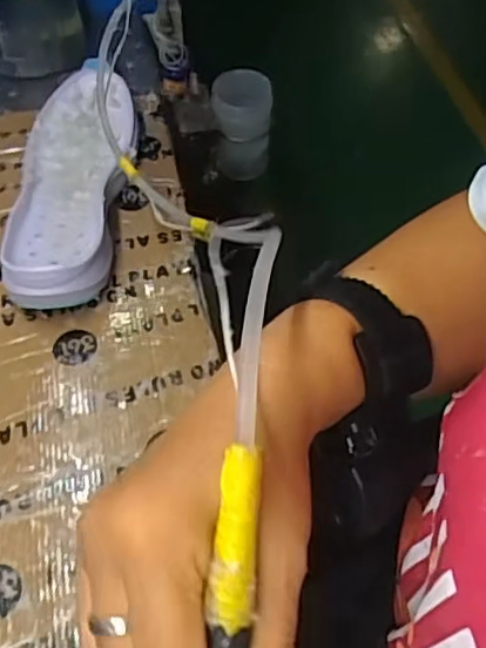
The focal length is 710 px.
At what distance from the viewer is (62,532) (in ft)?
1.601

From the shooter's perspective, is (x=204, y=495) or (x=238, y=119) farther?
(x=238, y=119)

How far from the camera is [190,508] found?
0.694ft

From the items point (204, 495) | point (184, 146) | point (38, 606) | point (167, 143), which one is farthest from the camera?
point (184, 146)

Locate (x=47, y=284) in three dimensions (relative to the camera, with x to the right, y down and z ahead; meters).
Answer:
(-0.151, -0.031, 0.548)

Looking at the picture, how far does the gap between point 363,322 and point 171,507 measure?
4.59 inches

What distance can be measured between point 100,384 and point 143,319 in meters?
0.067

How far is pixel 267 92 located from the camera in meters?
0.857

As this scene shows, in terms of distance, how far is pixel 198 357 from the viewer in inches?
22.18

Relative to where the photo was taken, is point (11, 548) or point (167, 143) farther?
point (167, 143)

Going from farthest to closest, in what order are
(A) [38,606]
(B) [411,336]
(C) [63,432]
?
(C) [63,432] → (A) [38,606] → (B) [411,336]

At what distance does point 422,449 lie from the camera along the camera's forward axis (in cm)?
33.1

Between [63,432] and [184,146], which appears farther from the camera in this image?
[184,146]

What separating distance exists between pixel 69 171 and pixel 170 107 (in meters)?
0.191

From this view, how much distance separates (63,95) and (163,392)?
35.0 centimetres

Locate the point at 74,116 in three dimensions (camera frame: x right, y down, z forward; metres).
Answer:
(-0.171, -0.210, 0.705)

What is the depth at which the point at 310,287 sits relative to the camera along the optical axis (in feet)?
0.987

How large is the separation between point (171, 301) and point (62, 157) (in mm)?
198

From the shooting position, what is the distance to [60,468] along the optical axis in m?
0.513

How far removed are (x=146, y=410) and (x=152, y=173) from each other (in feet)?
0.849

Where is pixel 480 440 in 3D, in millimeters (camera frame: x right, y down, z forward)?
(75, 36, 225)

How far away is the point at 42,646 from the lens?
451 millimetres

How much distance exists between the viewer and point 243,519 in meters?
0.208
